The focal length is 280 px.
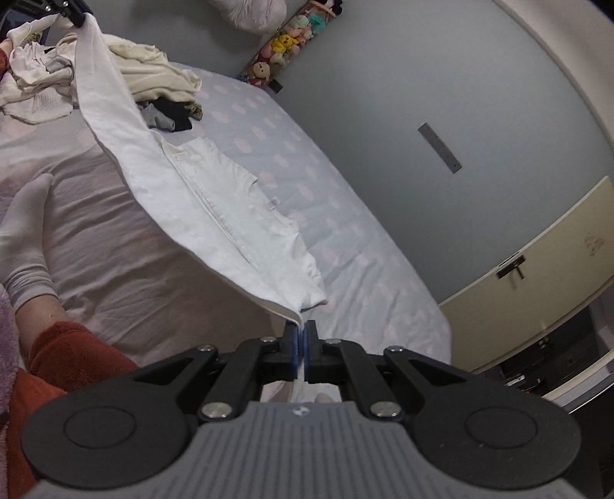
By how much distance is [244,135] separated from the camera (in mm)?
941

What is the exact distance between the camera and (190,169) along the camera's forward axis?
639 mm

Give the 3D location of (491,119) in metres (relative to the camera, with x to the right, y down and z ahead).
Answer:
(1.338, -1.010, 1.561)

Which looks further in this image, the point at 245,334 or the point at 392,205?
the point at 392,205

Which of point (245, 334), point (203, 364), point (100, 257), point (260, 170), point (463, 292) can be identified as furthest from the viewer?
point (463, 292)

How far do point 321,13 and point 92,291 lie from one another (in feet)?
7.025

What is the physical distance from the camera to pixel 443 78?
5.138 ft

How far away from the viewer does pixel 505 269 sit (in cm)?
190.7

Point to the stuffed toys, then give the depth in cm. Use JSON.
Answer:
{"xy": [284, 42], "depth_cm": 162.8}

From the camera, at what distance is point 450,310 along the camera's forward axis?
86.78 inches

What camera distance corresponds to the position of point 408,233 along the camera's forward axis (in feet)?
6.994

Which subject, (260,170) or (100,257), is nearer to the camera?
(100,257)

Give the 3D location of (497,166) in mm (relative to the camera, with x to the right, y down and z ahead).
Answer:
(1415, -693, 1686)

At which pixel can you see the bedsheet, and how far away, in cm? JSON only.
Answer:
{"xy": [127, 269], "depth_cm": 39.6}

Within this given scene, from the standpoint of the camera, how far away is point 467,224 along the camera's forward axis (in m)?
1.940

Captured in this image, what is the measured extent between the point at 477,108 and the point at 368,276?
1.621m

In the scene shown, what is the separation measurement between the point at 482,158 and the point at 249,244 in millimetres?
1905

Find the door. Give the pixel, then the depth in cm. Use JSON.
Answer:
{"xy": [537, 246], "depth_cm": 173.1}

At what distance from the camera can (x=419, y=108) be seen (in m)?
1.734

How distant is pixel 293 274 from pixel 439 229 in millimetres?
1719
